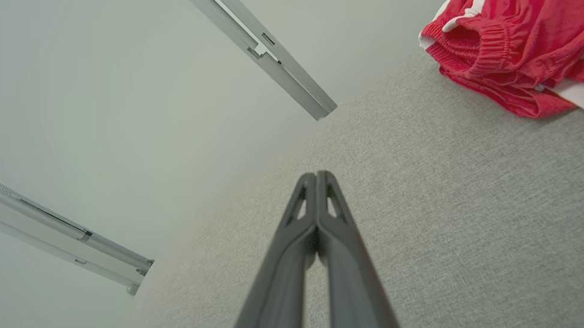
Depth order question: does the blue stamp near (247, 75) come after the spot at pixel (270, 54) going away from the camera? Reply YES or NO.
I don't see the blue stamp anywhere in the frame.
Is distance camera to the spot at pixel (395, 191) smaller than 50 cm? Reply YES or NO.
YES
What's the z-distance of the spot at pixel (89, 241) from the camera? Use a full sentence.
The spot at pixel (89, 241) sits 119.9 cm from the camera.
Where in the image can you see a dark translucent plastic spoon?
The camera can't see the dark translucent plastic spoon from here.
